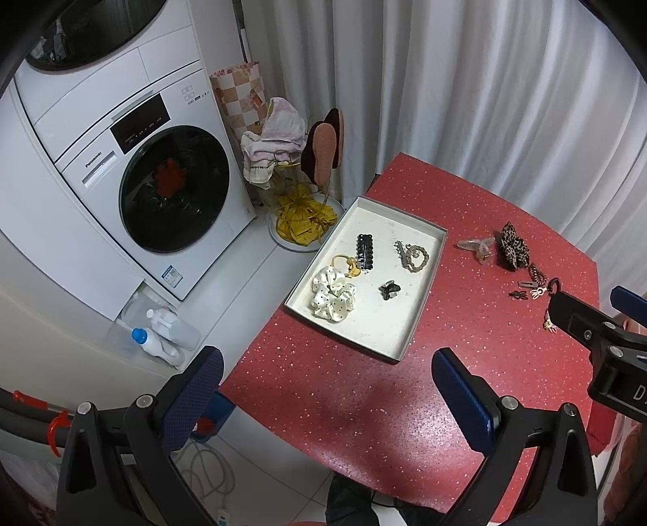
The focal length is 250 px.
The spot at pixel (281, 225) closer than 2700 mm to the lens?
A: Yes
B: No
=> A
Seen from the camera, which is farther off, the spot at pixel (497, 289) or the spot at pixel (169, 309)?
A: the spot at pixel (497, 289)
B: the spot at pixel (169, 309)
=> B
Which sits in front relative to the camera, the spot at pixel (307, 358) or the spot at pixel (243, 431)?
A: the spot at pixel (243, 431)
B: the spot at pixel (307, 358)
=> B
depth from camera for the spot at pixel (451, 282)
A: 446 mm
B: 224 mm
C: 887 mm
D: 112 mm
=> A
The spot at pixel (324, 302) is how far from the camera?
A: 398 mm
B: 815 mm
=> A
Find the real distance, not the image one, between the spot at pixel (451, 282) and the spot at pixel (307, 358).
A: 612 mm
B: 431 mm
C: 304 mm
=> C
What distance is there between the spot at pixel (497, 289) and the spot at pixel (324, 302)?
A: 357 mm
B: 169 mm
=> A
